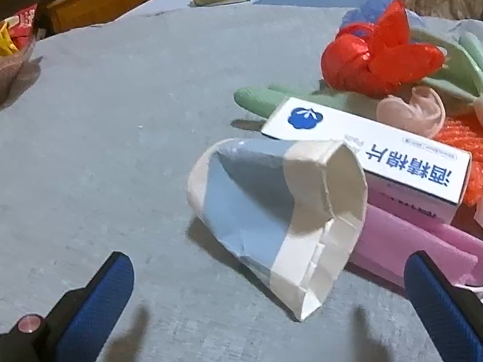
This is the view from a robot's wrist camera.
Query: To reach the red bag at <375, 55> from the image centre, should the gripper move towards or away from the image's left edge?
Result: away from
Query: Which side should I shove the red bag at <375, 55> from, left or right, so it slides out of the frame across the more distant side edge?
Result: right
